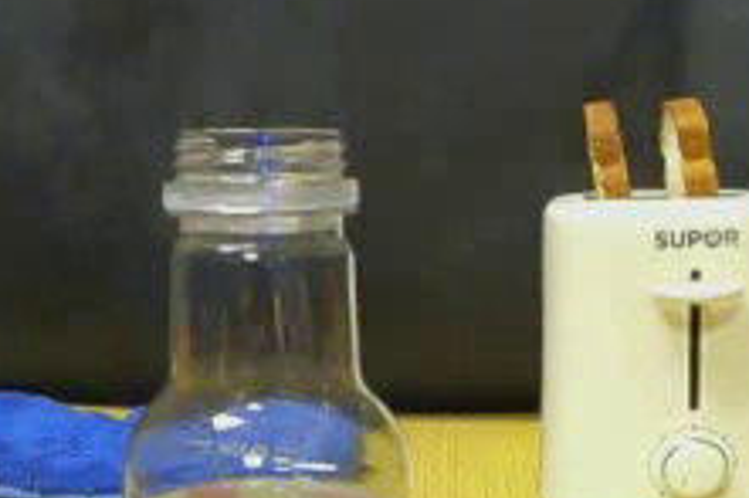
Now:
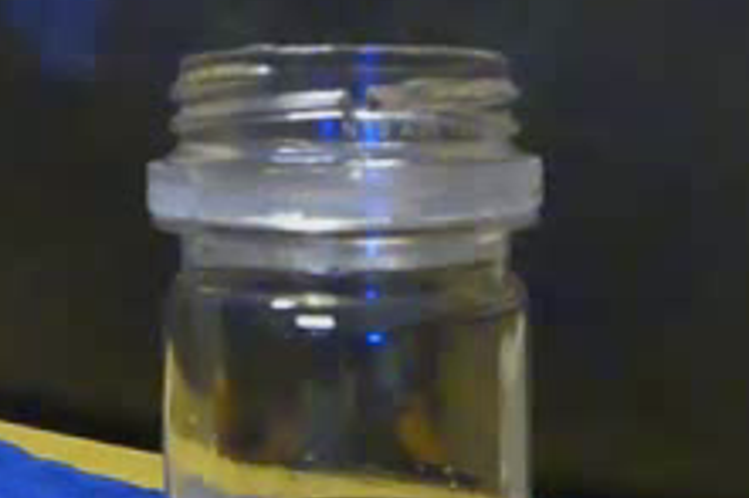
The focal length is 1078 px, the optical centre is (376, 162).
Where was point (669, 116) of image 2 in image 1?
[327, 110]
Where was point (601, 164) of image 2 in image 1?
hidden
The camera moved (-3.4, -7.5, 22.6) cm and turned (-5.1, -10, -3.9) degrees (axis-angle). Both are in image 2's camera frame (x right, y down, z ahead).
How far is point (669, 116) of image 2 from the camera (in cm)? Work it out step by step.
Match in image 1: (327, 110)
Lens distortion: too large to triangulate
Depth by eye ≈ 45.9 cm
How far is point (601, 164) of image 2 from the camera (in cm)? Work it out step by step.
Match in image 1: hidden, so can't triangulate
Depth by eye ≈ 47.1 cm
